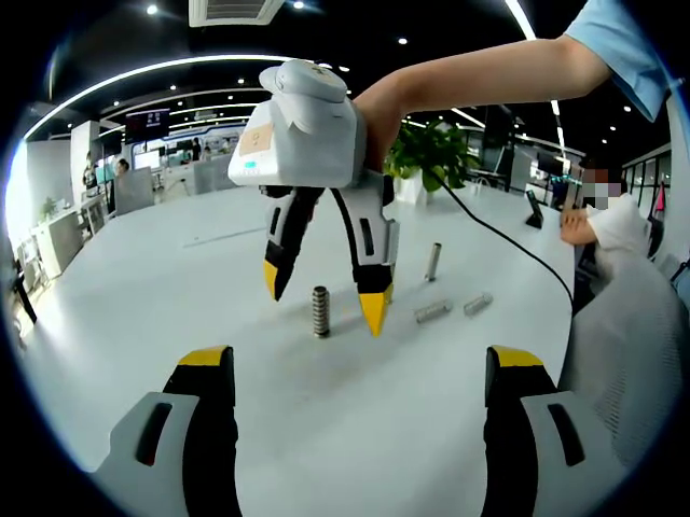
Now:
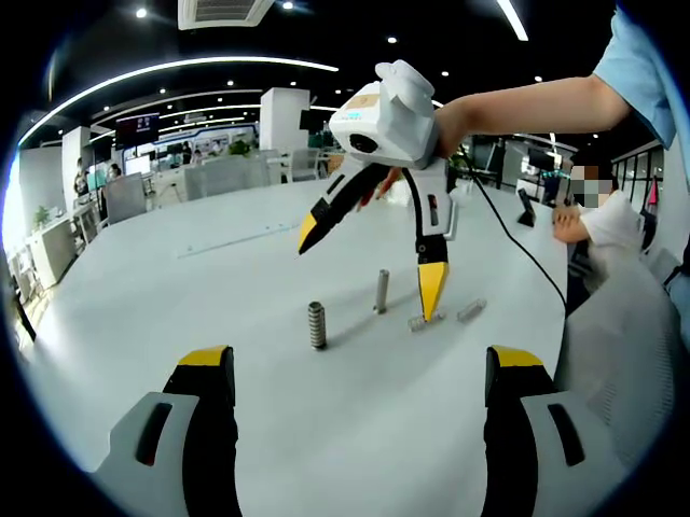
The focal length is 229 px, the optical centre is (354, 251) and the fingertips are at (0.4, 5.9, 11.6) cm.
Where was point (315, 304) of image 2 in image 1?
[320, 288]
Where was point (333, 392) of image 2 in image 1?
[334, 380]
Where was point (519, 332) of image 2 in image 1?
[525, 329]
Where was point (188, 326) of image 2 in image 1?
[190, 314]
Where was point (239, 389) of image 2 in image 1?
[238, 388]
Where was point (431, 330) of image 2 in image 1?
[437, 322]
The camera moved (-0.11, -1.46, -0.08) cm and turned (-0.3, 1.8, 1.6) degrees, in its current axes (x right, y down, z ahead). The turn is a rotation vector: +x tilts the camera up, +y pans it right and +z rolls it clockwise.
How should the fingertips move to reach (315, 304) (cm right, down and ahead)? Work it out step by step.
Same point in image 1: (320, 288)
Lens distortion: too large to triangulate
Depth ≈ 20.4 cm
Right of the camera = (x − centre x) × depth ÷ focal length = (315 − 354) × 20.4 ÷ 229 = -3.5 cm
Down from the camera = (y − centre y) × depth ÷ focal length = (304 − 251) × 20.4 ÷ 229 = 4.7 cm
Offset = (right, down, depth) − fingertips = (-3.5, 4.7, 20.4) − (0.4, 5.9, 11.6) = (-3.9, -1.2, 8.8) cm
Between the fingers? no
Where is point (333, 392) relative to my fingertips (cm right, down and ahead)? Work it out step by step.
Same point in image 1: (334, 380)
Lens distortion: too large to triangulate
Depth ≈ 17.8 cm
Right of the camera ≈ -1.9 cm
Down from the camera ≈ 12.8 cm
Offset = (right, down, depth) − fingertips = (-1.9, 12.8, 17.8) − (0.4, 5.9, 11.6) = (-2.3, 6.9, 6.2) cm
Between the fingers? no
